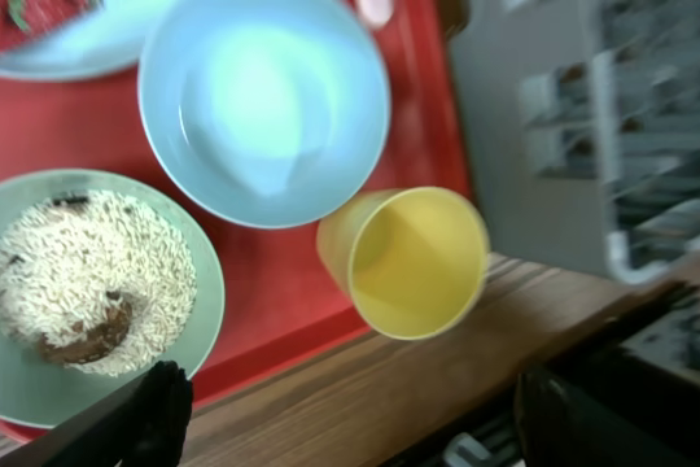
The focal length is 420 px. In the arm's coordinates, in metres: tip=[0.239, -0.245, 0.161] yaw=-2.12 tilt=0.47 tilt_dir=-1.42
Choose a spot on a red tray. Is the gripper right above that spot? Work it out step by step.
Red tray: pixel (17, 127)
Where the gripper would land: (249, 247)
Gap right in the picture ≈ -0.108 m
Gap up in the picture ≈ 0.065 m
Picture right, in the arm's axes = (cos(yaw), sin(yaw)) = (cos(-2.12), sin(-2.12)) = (-0.522, -0.853)
Picture up, in the arm's axes = (-sin(yaw), cos(yaw)) = (0.853, -0.522)
Move = gap right * picture right + gap up * picture up = -0.108 * (-0.522, -0.853) + 0.065 * (0.853, -0.522) = (0.112, 0.058) m
Goal = tip + move = (0.239, -0.245) + (0.112, 0.058) = (0.351, -0.187) m
Length of the move = sqrt(0.112^2 + 0.058^2) = 0.126 m
Lined up (within 0.02 m)? 0.126 >= 0.02, so no
